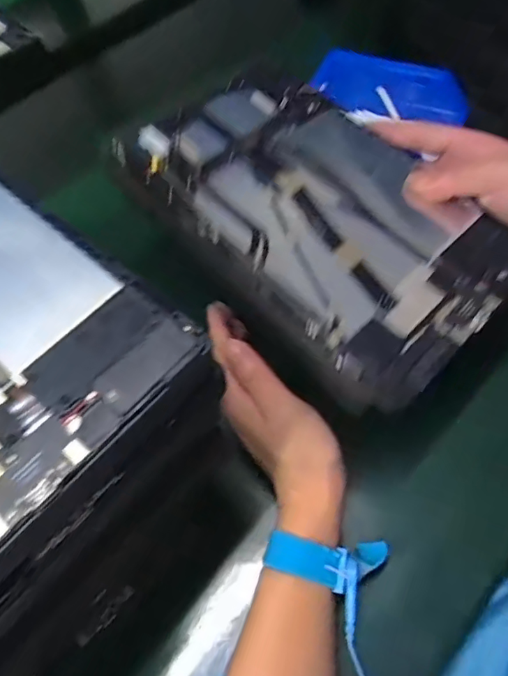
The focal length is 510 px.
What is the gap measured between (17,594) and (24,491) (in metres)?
0.047

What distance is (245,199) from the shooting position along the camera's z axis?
1.027 feet

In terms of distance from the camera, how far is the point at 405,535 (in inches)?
15.09

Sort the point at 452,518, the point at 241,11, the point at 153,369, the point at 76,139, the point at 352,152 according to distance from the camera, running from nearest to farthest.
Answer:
the point at 153,369
the point at 352,152
the point at 452,518
the point at 241,11
the point at 76,139

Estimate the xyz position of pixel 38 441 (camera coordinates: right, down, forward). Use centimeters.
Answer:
(-7.2, 3.4, 17.2)

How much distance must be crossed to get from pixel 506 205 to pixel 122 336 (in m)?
0.248

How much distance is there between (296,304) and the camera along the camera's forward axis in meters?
0.289

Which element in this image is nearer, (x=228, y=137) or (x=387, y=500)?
(x=228, y=137)

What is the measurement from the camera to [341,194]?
0.318 meters

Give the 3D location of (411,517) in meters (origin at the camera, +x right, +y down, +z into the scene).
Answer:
(0.117, 0.132, 0.385)

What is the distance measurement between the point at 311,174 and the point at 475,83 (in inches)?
20.04

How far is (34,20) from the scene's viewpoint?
114.4cm

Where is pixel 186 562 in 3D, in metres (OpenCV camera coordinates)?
(-0.042, 0.138, 0.323)

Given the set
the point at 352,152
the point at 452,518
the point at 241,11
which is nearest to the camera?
the point at 352,152

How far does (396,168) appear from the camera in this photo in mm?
332

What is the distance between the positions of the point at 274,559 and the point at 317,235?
7.49 inches

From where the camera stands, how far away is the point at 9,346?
19.6 centimetres

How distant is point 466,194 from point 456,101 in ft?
0.707

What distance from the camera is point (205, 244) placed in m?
0.306

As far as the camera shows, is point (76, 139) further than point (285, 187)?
Yes

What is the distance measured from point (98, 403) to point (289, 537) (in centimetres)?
17.0

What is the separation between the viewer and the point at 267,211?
0.311 metres

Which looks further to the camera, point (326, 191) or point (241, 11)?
point (241, 11)
